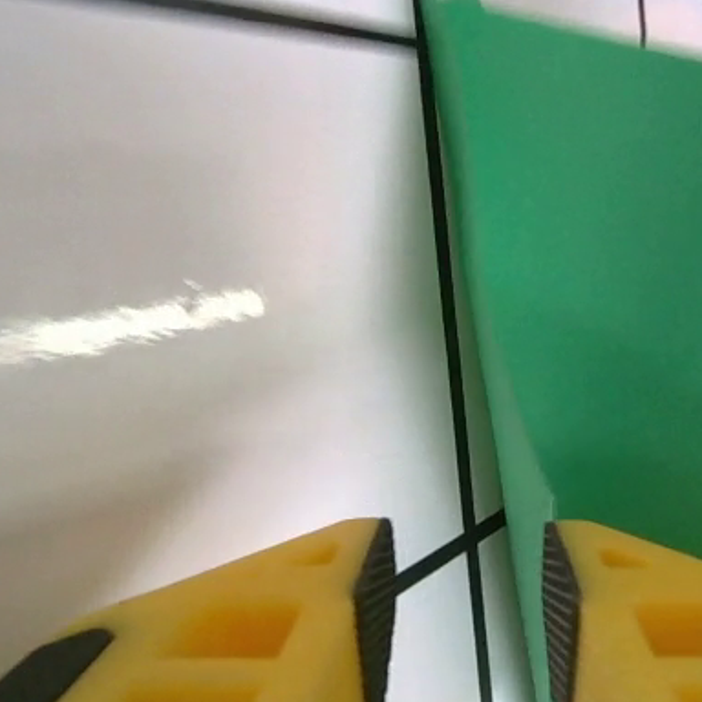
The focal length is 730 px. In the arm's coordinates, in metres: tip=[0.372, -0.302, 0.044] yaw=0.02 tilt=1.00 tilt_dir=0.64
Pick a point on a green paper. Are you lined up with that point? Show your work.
Green paper: pixel (642, 192)
Where the gripper would land if it went straight down: (294, 509)
Offset right in the image ~ 0.046 m
Offset up in the image ~ 0.053 m
Image right, in the arm's axes = (cos(yaw), sin(yaw)) = (cos(0.02), sin(0.02)) = (1.000, 0.020)
Image up, in the arm's axes = (-sin(yaw), cos(yaw)) = (-0.020, 1.000)
Move = offset right * image right + offset up * image up = 0.046 * (1.000, 0.020) + 0.053 * (-0.020, 1.000) = (0.045, 0.054) m
New position = tip + move = (0.372, -0.302) + (0.045, 0.054) = (0.417, -0.248) m
Length of the move = sqrt(0.045**2 + 0.054**2) = 0.070 m
Lined up (within 0.02 m)? 0.070 >= 0.02, so no
